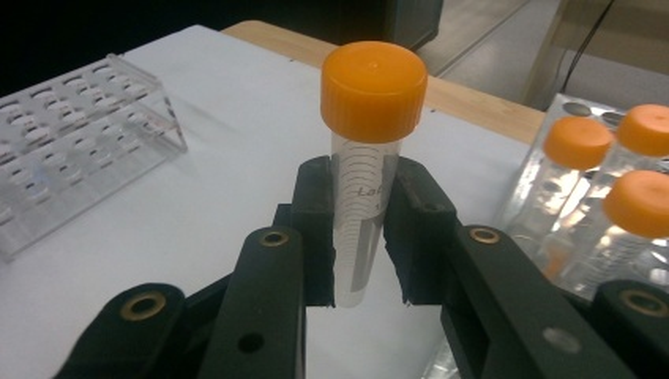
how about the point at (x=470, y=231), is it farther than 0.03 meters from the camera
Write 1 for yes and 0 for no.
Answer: 1
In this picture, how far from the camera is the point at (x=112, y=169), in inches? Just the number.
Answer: 11.1
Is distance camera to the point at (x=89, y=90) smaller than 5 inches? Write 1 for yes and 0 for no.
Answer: 0
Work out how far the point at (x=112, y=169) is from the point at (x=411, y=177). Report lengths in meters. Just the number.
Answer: 0.280
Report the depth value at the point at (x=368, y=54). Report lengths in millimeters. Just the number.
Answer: 61
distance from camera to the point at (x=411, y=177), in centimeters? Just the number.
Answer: 8.8
